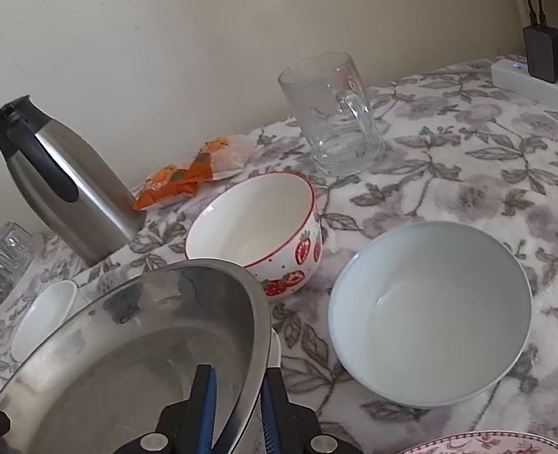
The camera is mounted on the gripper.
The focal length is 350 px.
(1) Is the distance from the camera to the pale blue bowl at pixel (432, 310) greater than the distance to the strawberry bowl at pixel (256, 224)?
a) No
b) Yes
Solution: a
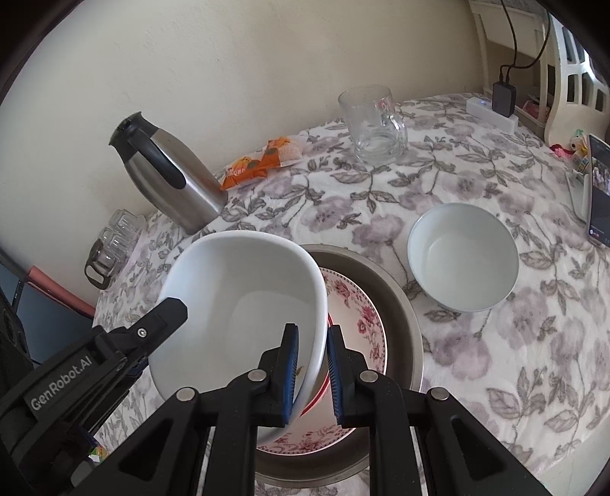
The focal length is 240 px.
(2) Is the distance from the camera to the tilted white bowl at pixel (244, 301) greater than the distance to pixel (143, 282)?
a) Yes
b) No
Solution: b
